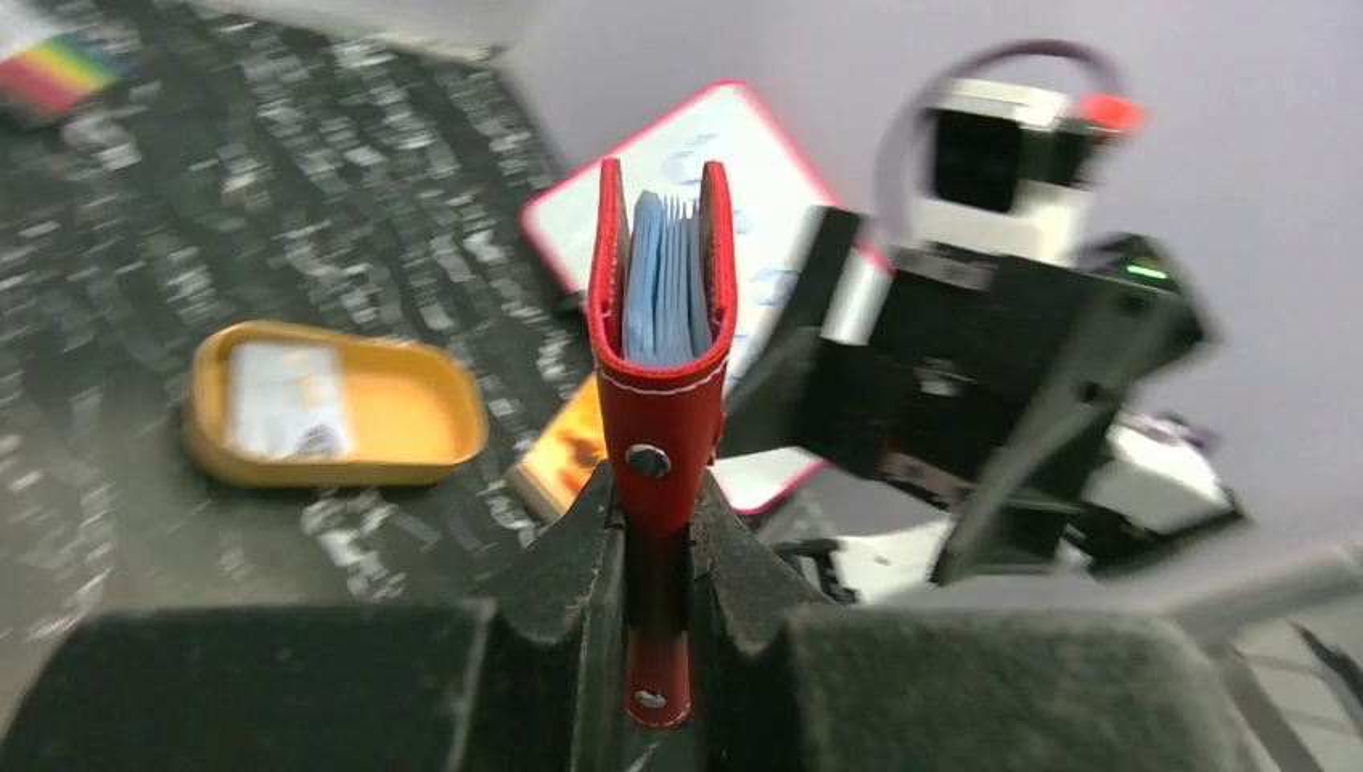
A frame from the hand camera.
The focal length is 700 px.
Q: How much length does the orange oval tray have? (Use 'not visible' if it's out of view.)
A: 0.199 m.
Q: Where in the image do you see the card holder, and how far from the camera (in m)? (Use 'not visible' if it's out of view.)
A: (x=659, y=404), 0.095 m
